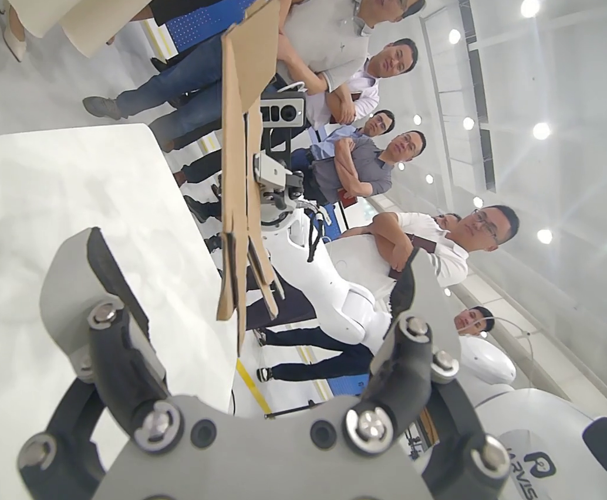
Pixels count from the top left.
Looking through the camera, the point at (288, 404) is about 2.736 metres away.
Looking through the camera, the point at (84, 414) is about 0.067 metres away.
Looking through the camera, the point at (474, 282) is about 5.016 metres away.
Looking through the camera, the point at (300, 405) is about 3.034 metres away.
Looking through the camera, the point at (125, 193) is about 0.435 metres away.
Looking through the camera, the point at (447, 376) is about 0.080 metres away.
